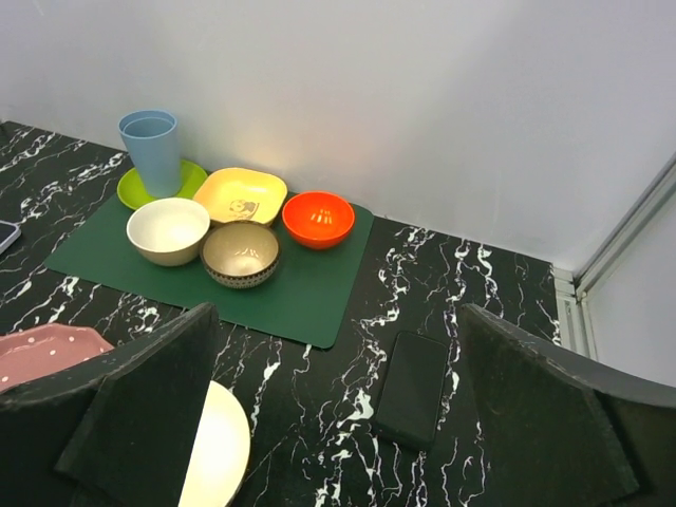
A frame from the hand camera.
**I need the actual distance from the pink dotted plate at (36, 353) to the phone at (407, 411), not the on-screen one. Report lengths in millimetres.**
Roughly 458 mm

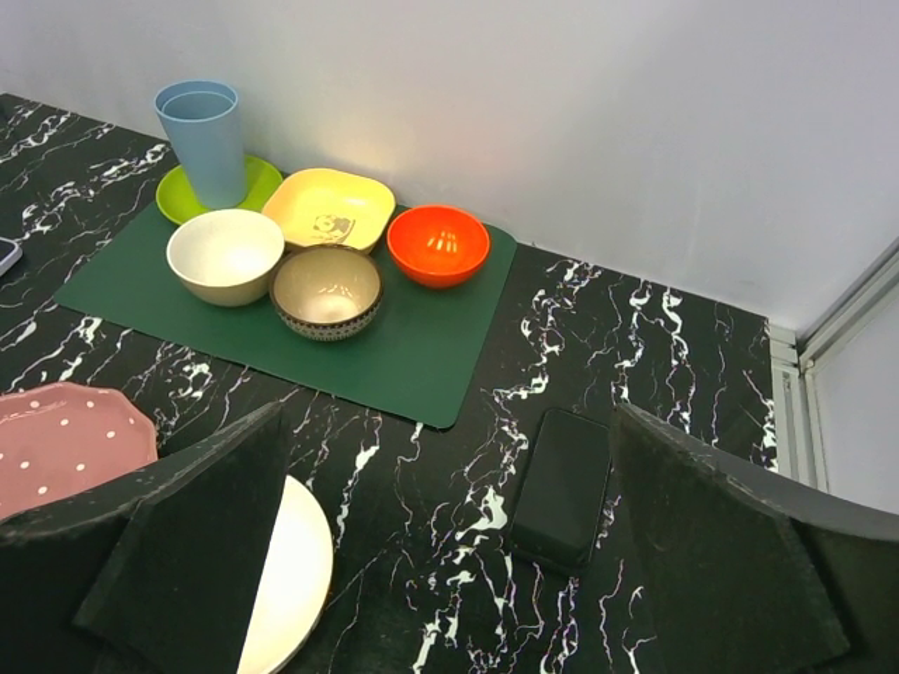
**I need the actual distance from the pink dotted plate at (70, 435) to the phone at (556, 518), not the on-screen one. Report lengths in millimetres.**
Roughly 430 mm

